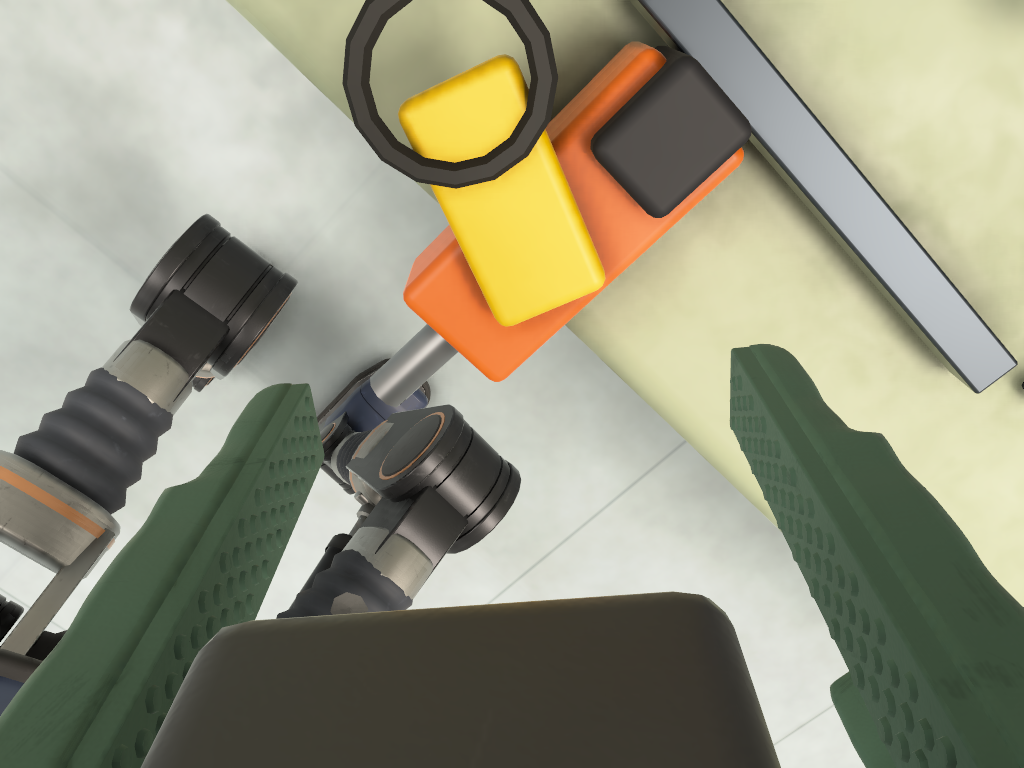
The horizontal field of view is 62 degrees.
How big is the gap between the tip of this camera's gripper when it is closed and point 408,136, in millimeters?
192

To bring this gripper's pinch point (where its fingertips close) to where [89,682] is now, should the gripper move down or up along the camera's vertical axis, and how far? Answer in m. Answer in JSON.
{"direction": "down", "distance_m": 0.029}

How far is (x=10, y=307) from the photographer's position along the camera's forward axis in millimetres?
1204

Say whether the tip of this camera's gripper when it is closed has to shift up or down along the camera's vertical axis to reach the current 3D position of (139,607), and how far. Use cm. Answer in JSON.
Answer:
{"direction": "down", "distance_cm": 2.4}

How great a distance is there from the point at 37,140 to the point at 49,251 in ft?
0.488

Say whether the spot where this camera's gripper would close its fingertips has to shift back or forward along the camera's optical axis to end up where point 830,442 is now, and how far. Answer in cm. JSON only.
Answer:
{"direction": "back", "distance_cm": 4.4}

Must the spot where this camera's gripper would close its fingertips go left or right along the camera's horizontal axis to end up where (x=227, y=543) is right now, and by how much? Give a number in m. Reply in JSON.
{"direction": "left", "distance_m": 0.042}

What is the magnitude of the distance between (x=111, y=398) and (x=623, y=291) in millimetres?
460

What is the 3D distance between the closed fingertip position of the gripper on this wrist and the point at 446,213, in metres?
0.188

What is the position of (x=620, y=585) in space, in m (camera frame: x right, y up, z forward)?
(0.180, -0.333, 1.416)

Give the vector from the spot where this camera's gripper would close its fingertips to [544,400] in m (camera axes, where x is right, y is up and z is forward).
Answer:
(0.047, -0.021, 1.105)

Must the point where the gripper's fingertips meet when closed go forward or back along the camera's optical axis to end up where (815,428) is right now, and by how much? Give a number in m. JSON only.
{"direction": "back", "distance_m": 0.039}

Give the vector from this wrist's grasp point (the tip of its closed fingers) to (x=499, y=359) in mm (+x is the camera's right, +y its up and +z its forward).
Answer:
(-7, 15, 215)

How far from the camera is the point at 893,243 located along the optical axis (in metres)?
0.389

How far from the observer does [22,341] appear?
1.225 meters

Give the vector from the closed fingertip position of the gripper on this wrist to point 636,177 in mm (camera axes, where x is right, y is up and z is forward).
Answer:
(47, 85, 167)

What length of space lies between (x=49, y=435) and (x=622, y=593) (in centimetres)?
98.2

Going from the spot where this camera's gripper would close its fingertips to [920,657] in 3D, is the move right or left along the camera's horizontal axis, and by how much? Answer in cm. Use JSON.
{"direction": "right", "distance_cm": 3.9}

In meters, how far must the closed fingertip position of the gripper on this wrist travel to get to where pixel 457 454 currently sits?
0.650

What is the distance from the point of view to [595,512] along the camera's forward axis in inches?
53.41
